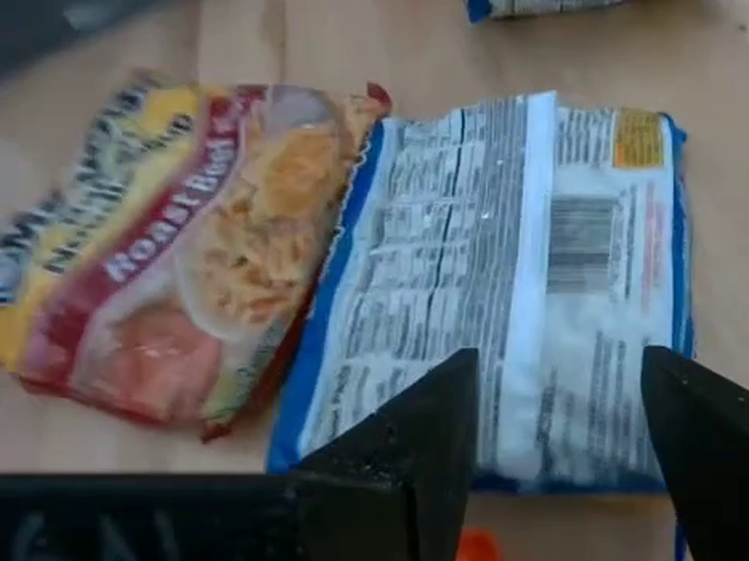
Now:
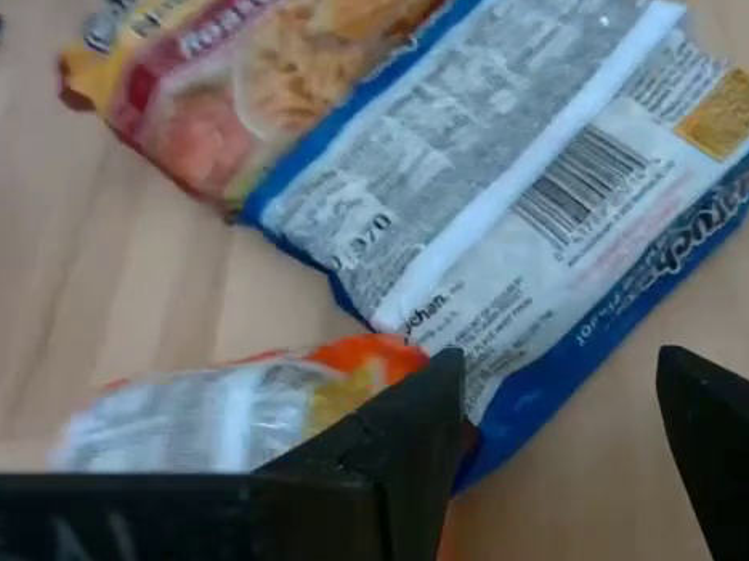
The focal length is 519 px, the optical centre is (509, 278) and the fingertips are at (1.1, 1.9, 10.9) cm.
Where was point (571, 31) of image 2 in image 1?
[476, 145]
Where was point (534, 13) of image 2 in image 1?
[431, 149]
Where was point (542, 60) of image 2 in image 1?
[468, 175]
